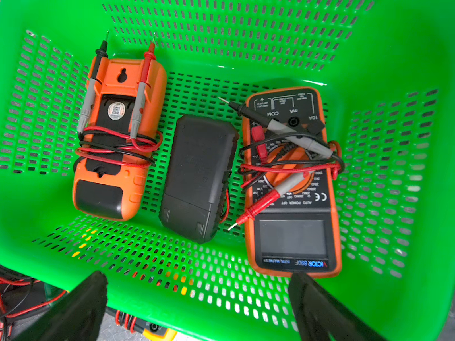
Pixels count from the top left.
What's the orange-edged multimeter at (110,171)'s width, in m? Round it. 0.08 metres
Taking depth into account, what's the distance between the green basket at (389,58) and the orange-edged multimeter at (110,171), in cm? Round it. 27 centimetres
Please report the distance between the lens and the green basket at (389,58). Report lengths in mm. 160 millimetres
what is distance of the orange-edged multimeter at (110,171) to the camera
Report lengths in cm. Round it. 20 centimetres
